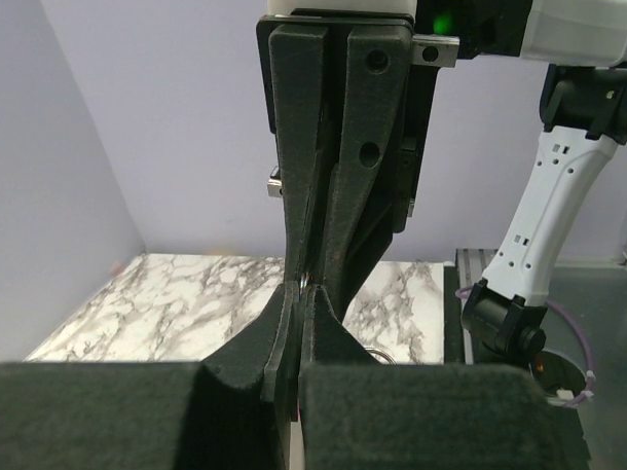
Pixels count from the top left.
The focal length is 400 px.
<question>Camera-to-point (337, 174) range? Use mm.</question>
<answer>156 millimeters</answer>
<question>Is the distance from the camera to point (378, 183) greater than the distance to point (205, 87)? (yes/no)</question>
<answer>no</answer>
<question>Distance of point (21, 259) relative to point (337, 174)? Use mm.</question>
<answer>770 millimeters</answer>
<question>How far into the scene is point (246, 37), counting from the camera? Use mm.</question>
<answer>700 millimeters</answer>
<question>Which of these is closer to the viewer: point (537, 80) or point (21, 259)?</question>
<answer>point (537, 80)</answer>
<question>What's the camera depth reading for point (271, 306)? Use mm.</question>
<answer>116 millimeters</answer>
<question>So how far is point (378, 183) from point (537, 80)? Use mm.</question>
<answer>579 millimeters</answer>
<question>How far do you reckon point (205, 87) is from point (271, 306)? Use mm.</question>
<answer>740 millimeters</answer>
